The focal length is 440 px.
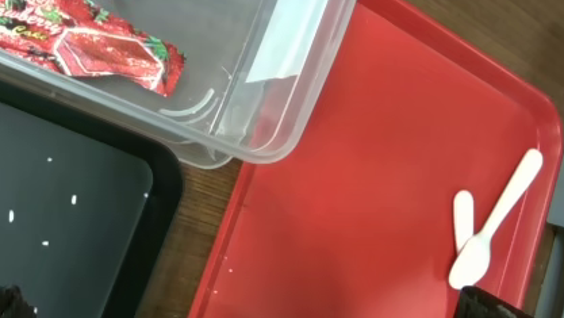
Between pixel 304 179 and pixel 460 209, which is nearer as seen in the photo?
pixel 304 179

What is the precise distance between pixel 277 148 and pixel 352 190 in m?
0.155

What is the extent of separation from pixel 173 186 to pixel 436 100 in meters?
0.233

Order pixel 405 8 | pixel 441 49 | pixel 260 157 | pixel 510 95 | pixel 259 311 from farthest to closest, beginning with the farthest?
1. pixel 510 95
2. pixel 441 49
3. pixel 405 8
4. pixel 259 311
5. pixel 260 157

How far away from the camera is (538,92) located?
416mm

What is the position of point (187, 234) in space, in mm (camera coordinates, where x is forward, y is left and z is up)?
(286, 63, -50)

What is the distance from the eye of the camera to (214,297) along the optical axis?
0.961 ft

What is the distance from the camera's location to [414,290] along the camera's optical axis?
0.373 m

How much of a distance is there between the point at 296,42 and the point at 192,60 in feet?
0.265

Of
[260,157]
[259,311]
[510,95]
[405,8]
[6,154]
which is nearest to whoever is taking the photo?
[260,157]

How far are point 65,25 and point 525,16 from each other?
40.7cm

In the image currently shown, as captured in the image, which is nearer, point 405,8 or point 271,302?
point 271,302

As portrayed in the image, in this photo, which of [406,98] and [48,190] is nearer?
[48,190]

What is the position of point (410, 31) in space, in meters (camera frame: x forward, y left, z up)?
(0.362, -0.103, 0.103)

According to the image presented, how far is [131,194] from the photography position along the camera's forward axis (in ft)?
0.878

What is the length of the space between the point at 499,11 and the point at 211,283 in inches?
13.82

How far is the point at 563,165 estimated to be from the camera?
457 millimetres

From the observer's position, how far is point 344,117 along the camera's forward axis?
0.337 metres

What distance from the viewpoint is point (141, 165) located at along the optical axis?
269 mm

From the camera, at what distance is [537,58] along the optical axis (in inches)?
17.34

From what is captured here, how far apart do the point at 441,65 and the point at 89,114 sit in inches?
11.20

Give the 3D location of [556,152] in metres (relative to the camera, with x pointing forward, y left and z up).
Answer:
(0.434, -0.257, 0.007)

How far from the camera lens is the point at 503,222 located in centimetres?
41.8
